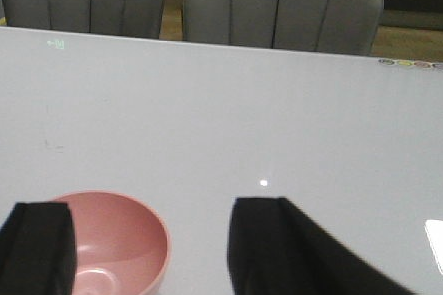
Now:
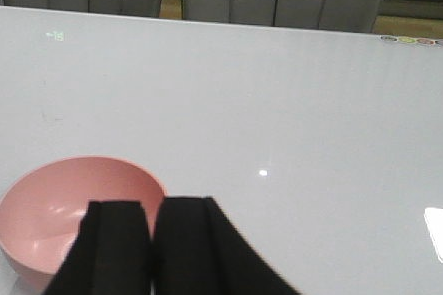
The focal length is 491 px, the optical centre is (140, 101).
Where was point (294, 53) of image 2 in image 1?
[293, 77]
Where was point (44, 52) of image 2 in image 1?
[46, 75]
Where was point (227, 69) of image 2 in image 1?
[227, 94]
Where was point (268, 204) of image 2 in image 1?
hidden
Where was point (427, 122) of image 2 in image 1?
[424, 151]
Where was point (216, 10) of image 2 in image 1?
[216, 27]
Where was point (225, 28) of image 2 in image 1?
[225, 50]
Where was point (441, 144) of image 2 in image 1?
[438, 174]
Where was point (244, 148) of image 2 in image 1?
[244, 178]
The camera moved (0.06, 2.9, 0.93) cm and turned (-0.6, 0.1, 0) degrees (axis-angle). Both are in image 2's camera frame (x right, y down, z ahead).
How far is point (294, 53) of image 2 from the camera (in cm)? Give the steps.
In image 1: (293, 77)
Lens distortion: small
Without the rotation = (293, 77) rotated by (0.6, -0.1, 0) degrees = (292, 72)
Disparity in y = 72 − 53 = 19 px
Pixels from centre = 72 − 101 = -29 px
Depth = (focal length × move down − pixels from centre × move ahead) / disparity = (491 × 2.9 − (-29) × 0.93) / 19 = (1423.9 − (-26.97)) / 19 = 1450.87 / 19 = 76.4 cm
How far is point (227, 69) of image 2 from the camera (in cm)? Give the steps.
In image 1: (227, 94)
Lens distortion: small
Without the rotation = (227, 94) rotated by (0.6, -0.1, 0) degrees = (226, 89)
Disparity in y = 89 − 69 = 20 px
Pixels from centre = 89 − 101 = -12 px
Depth = (focal length × move down − pixels from centre × move ahead) / disparity = (491 × 2.9 − (-12) × 0.93) / 20 = (1423.9 − (-11.16)) / 20 = 1435.06 / 20 = 71.8 cm
